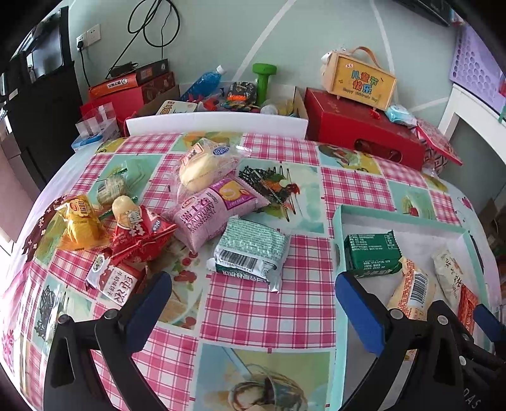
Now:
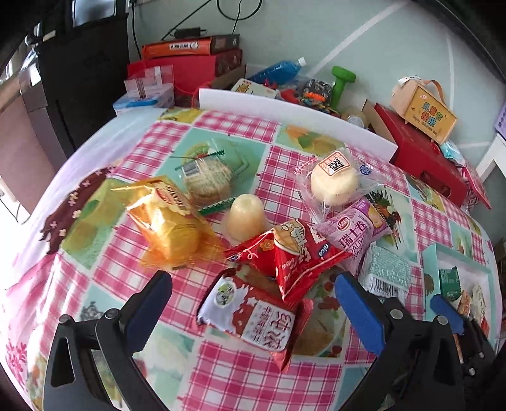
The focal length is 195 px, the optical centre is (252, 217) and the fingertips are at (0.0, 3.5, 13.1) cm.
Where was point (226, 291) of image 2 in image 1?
[99, 261]
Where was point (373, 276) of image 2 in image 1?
[219, 247]
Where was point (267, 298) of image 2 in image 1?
[120, 266]
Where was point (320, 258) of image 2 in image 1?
[153, 232]
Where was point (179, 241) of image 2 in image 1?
[80, 234]
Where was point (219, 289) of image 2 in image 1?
[96, 261]
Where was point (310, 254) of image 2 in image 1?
[145, 229]
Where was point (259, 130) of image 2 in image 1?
[161, 144]
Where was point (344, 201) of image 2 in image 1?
[203, 184]
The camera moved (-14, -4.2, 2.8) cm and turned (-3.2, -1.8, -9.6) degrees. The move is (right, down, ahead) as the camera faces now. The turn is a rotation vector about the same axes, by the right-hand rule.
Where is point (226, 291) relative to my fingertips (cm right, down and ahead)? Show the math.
Match in image 1: (99, 261)
Lens distortion: too large to triangulate
Estimated depth ≈ 13.1 cm
Right of the camera ≈ -1.8 cm
Down from the camera ≈ 5.2 cm
Offset = (right, down, depth) − fingertips = (-1.8, 5.2, 13.1) − (0.0, 3.5, 13.1) = (-1.8, 1.7, 0.0) cm
Would closing now pinch that exact spot? maybe
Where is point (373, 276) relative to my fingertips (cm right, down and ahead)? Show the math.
Match in image 1: (219, 247)
Lens distortion: too large to triangulate
Estimated depth ≈ 15.0 cm
Right of the camera ≈ 11.3 cm
Down from the camera ≈ 5.5 cm
Offset = (right, down, depth) − fingertips = (11.3, 5.5, 15.0) − (0.0, 3.5, 13.1) = (11.3, 2.0, 1.9) cm
Would closing now pinch that exact spot? no
